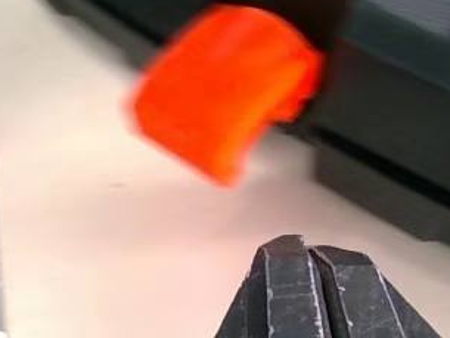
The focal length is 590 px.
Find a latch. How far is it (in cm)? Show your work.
Pixel: (227, 87)
Edge pixels: (166, 152), (286, 19)
Apparent size = √((286 − 166)² + (152 − 19)²) = 179 px
Physical size ≈ 3.9 cm
Distance = focal length × physical size ÷ apparent size = 590 × 3.9 ÷ 179 = 12.9 cm
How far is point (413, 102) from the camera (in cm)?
12.4
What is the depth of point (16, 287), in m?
0.170
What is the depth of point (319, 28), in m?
0.128
